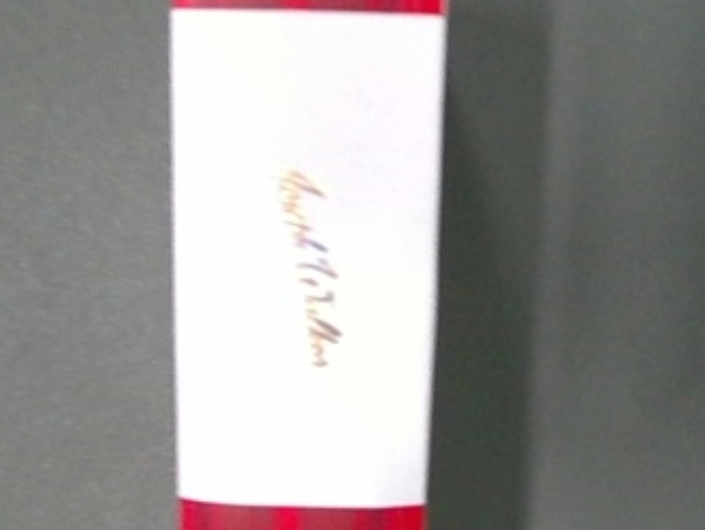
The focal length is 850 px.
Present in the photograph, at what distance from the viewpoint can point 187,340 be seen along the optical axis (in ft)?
0.416

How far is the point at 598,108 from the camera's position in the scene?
0.200 metres

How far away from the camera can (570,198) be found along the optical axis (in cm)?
20.2

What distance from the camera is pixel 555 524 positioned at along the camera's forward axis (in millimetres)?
209

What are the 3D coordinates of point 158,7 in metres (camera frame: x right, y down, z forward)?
(-0.045, -0.060, 0.203)

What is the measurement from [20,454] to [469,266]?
4.79 inches

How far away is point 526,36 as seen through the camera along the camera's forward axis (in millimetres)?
200

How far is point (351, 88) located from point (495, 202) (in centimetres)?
8.9

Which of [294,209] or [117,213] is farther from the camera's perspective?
[117,213]

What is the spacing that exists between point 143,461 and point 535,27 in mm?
142

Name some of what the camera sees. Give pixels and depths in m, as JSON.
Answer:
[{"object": "red cookie box", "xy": [309, 336], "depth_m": 0.125}]

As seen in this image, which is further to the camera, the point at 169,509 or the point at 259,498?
the point at 169,509

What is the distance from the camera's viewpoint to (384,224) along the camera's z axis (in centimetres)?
12.4

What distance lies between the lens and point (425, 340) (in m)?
0.125

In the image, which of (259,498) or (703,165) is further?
(703,165)

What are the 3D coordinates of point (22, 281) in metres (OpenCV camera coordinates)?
(-0.080, 0.004, 0.211)

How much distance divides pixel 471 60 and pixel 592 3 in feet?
0.101

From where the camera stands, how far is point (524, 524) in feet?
0.687
